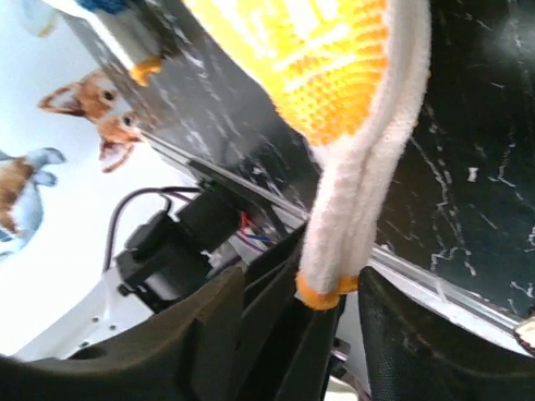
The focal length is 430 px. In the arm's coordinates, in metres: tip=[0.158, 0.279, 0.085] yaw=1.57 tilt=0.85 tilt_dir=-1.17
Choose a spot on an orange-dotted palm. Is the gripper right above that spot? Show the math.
Orange-dotted palm: at (327, 28)
Going straight down, the gripper lands at: (315, 261)
Gap right in the image ≈ -0.046 m (as if seen from straight overhead; perspective puts the point's pixel right of the landing spot)
Gap up in the image ≈ 0.042 m
Image right, in the arm's axes = (cos(yaw), sin(yaw)) = (cos(1.57), sin(1.57)) = (0.001, 1.000)
Image up, in the arm's axes = (-sin(yaw), cos(yaw)) = (-1.000, 0.001)
Move = gap right · image right + gap up · image up = -0.046 · (0.001, 1.000) + 0.042 · (-1.000, 0.001) = (-0.042, -0.046) m
Target = tip + move = (0.158, 0.279) + (-0.042, -0.046) = (0.116, 0.233) m
Length of the move = √((-0.042)² + (-0.046)²) = 0.062 m
Lined up (within 0.02 m)? 0.062 ≥ 0.02, so no
